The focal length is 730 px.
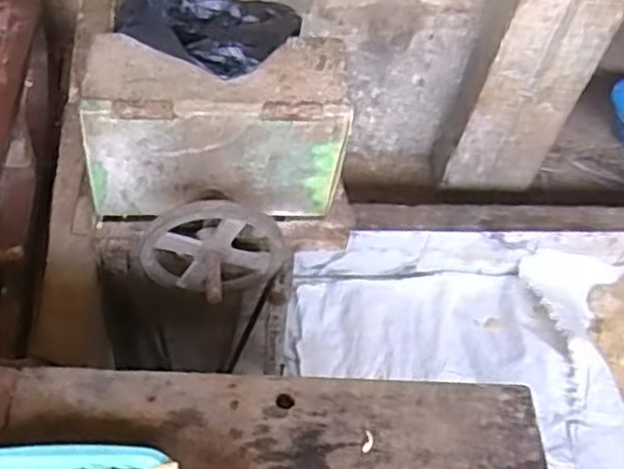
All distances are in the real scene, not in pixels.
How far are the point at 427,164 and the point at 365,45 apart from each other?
0.485 m

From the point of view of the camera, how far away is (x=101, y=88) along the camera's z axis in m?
0.889

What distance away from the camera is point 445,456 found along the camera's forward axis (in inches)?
28.52

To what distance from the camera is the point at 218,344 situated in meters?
1.228

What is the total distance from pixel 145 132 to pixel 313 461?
0.477 m

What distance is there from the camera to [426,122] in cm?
205.8

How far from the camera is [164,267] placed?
103.5 centimetres

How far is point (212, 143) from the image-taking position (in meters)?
0.970

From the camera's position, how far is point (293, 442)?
71.6cm

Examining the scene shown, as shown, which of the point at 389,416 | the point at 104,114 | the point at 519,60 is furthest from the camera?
the point at 519,60

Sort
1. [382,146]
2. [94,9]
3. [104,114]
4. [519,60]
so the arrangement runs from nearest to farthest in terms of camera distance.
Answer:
[104,114], [94,9], [519,60], [382,146]

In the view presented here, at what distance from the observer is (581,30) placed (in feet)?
5.456

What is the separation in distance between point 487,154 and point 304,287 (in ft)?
1.943

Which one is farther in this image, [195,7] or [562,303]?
[562,303]

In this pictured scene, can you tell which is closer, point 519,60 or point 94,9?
point 94,9

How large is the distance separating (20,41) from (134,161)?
0.470m

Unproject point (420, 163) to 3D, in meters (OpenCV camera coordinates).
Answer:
(0.309, -0.205, 2.160)

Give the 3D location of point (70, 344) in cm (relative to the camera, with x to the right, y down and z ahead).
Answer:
(-36.2, 16.5, 105.2)

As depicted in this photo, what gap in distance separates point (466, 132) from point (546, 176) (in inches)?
16.74

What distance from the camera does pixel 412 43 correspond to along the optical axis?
1.827m

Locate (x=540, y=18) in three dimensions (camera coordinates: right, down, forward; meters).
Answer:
(0.481, -0.459, 1.627)

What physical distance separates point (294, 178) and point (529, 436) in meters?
0.470

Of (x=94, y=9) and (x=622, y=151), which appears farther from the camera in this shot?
(x=622, y=151)
